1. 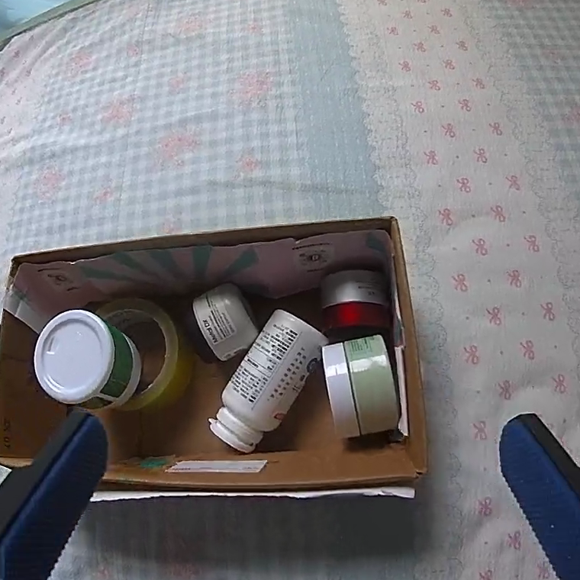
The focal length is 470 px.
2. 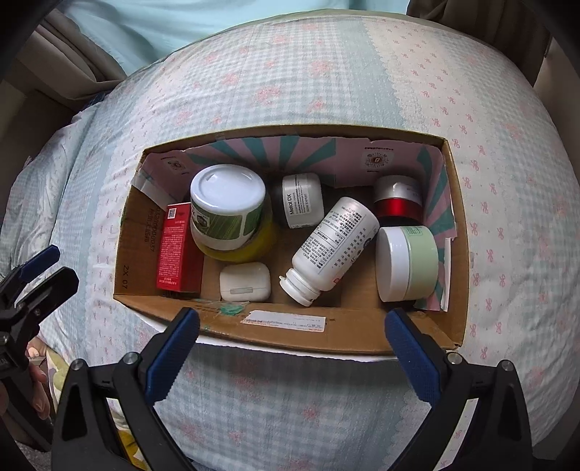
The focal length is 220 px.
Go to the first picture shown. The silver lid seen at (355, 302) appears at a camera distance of 33 cm.
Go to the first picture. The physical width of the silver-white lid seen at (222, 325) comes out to 4 cm.
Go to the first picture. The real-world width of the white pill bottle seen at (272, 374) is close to 5 cm.
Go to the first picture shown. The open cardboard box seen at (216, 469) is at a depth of 28 cm.
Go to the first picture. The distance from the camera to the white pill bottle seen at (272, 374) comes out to 33 cm.
